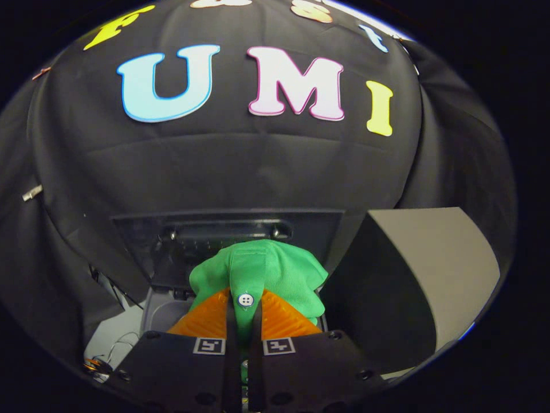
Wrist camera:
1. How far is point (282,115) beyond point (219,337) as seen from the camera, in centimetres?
46.1 centimeters
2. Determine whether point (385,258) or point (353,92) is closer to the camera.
Point (385,258)
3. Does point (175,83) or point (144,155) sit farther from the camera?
Point (144,155)
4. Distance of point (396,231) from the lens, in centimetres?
22.9 centimeters
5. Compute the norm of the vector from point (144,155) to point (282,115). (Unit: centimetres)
45.1 centimeters
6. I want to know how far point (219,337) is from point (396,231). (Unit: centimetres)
26.2 centimeters
